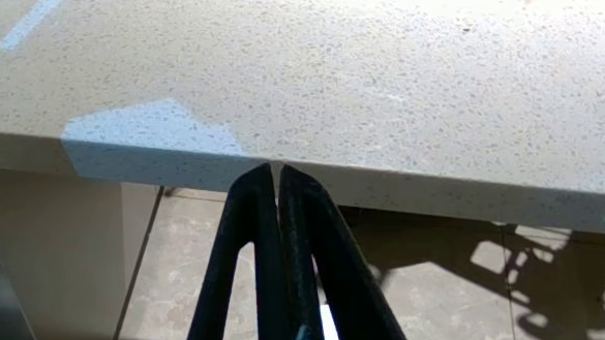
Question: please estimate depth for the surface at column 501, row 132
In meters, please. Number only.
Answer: 0.441

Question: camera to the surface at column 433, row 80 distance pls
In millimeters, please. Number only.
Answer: 475

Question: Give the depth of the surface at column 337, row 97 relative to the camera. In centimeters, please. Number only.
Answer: 46.0

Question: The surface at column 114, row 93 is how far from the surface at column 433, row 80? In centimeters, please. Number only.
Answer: 21.6

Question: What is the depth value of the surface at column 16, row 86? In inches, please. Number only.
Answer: 17.8

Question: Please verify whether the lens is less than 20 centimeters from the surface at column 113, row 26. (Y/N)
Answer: N

